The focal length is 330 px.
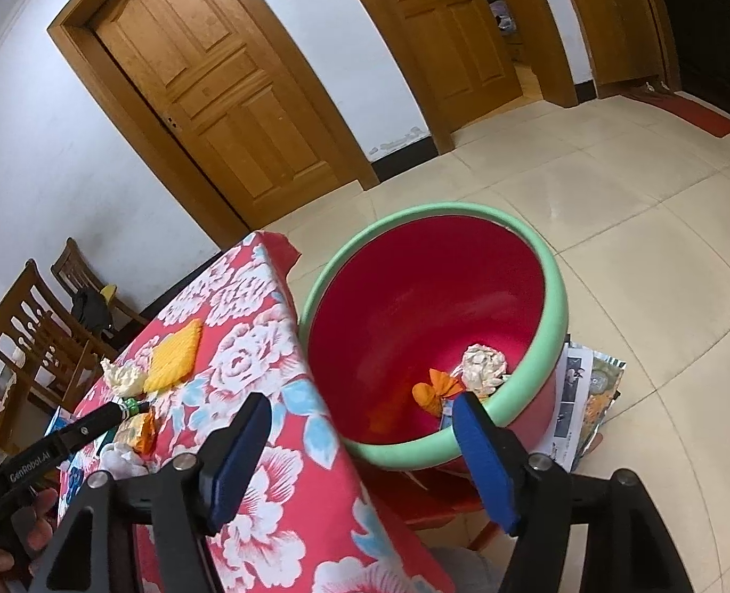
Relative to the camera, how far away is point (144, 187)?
1.46 m

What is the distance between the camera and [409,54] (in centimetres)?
124.3

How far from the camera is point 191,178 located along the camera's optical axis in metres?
1.64

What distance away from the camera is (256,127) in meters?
1.60

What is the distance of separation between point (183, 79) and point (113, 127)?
47.2 centimetres

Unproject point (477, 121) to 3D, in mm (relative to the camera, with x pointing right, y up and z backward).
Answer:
(686, 1077, -1720)

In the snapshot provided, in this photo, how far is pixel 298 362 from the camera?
0.778 ft

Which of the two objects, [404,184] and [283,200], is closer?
[404,184]

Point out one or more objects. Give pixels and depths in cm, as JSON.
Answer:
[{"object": "orange wrapper", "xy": [434, 388], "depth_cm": 45.3}, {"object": "crumpled pale wad", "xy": [485, 367], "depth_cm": 41.4}, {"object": "papers", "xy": [581, 395], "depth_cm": 34.9}, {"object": "red bin", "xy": [546, 364], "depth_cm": 16.7}]

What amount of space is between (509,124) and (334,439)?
1922mm

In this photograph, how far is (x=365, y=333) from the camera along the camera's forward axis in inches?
15.45

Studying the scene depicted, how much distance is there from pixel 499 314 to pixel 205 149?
1909 millimetres

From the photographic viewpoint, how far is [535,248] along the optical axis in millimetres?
220

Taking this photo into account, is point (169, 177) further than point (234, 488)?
Yes

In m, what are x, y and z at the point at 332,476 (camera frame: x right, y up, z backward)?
(-0.018, -0.099, -0.161)

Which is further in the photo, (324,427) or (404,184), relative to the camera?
(404,184)

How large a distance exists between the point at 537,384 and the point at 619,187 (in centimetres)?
120.4

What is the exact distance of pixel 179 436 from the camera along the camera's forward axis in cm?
24.6
